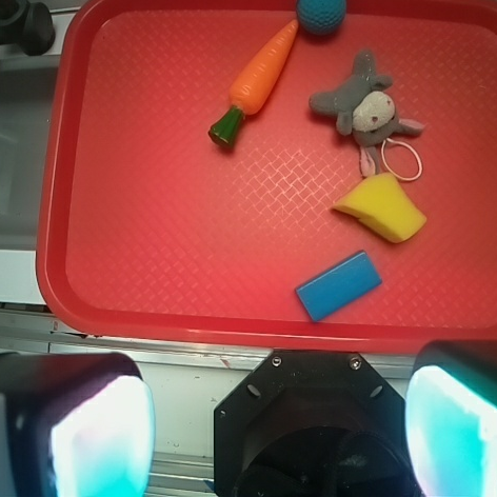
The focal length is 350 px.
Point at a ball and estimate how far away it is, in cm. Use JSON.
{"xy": [321, 10], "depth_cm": 26.4}
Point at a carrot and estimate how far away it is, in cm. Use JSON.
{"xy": [258, 78], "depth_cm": 26.8}
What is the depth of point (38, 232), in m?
0.275
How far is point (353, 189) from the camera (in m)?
0.260
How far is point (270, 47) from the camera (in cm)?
27.4
